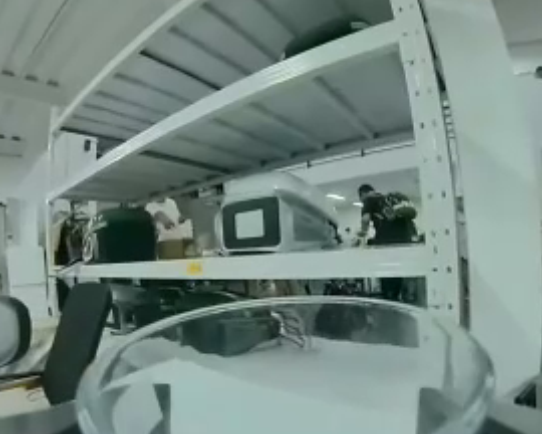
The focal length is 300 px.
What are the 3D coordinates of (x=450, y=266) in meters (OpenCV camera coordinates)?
(0.281, 0.074, 0.423)

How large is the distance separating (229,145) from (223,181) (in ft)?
1.45

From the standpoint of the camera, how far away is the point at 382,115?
0.90m

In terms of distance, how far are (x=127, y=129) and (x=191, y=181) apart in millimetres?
668

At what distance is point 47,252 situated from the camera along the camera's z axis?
154.4 centimetres

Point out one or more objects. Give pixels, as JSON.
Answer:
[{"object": "cup", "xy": [284, 410]}]

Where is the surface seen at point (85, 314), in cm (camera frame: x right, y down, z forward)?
(-52.1, 26.0, 75.6)

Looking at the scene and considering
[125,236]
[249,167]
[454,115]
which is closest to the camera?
[454,115]

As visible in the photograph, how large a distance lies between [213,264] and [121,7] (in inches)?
91.25

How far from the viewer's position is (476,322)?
0.72 metres

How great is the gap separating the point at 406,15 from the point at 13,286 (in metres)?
4.76

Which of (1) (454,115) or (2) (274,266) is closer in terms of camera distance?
(2) (274,266)

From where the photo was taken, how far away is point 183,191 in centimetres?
172.4

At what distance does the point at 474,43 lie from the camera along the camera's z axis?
2.478 ft

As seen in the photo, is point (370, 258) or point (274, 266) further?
point (274, 266)

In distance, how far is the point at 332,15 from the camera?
38.58 inches

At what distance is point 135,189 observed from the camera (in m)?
1.62

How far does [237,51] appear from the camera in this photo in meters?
1.18
